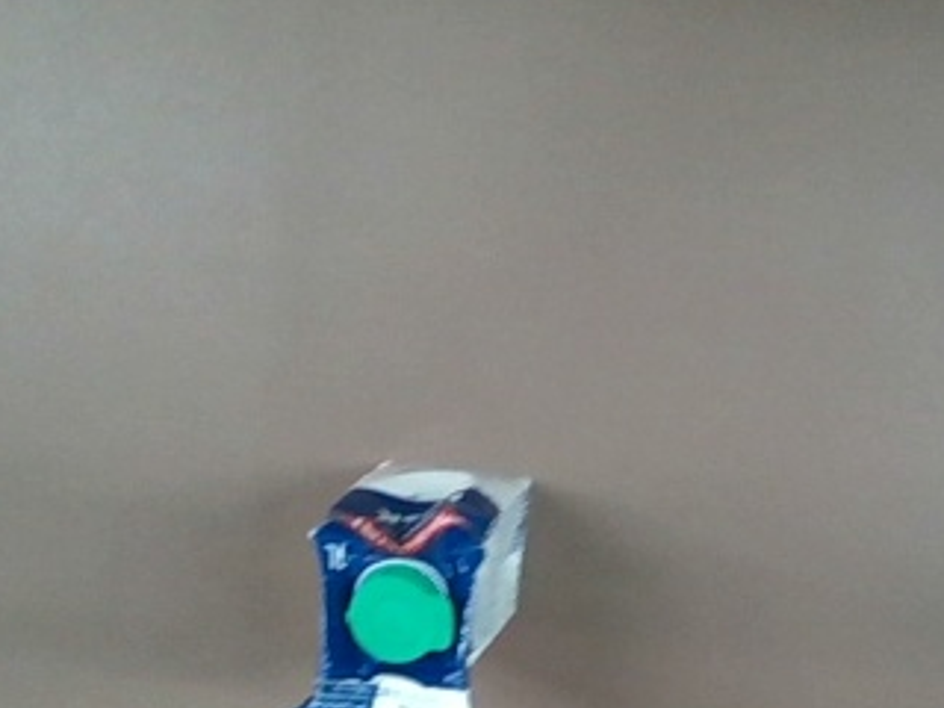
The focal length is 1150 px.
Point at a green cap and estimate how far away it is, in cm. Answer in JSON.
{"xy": [402, 615], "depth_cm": 37.2}
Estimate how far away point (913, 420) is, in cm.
55.9
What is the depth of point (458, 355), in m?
0.555
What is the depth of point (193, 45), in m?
0.536
